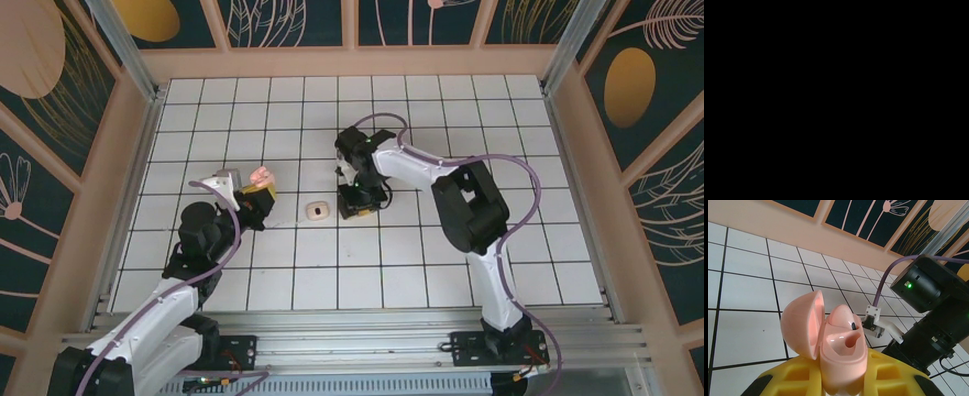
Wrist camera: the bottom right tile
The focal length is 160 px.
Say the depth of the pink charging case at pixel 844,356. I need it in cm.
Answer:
6.3 cm
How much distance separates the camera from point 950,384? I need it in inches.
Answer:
16.7 in
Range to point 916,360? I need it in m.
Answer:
0.232 m
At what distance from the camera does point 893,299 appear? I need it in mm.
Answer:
640 mm
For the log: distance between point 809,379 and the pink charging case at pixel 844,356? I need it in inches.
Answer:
0.6 in
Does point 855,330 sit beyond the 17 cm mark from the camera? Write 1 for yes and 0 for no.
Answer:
0
